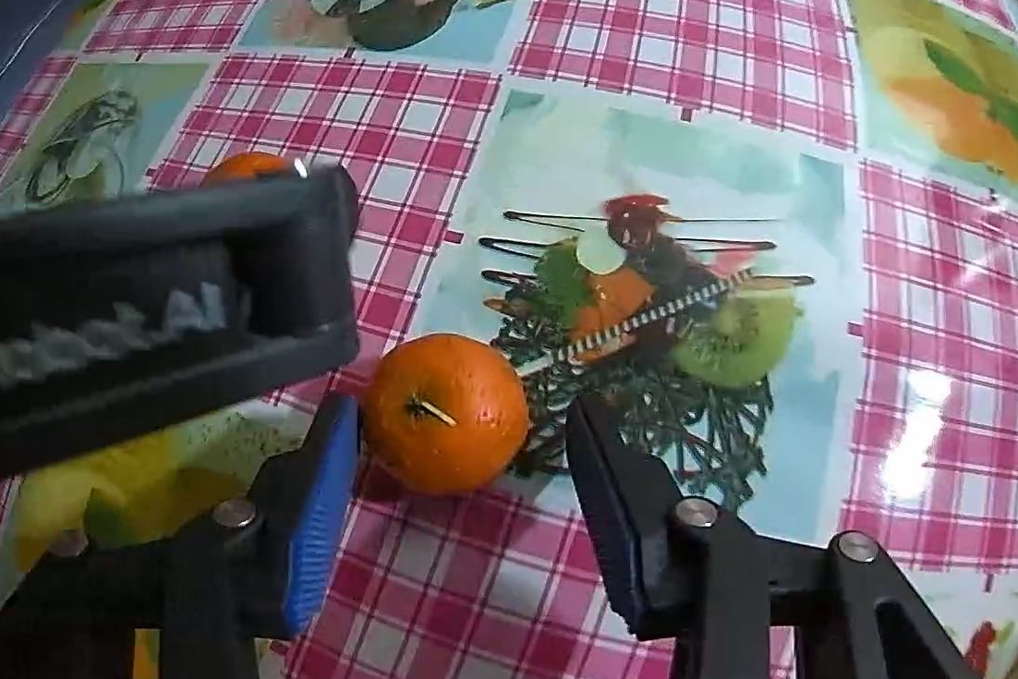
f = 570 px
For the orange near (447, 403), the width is 3.6 cm.
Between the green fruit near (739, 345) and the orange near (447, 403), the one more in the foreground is the orange.
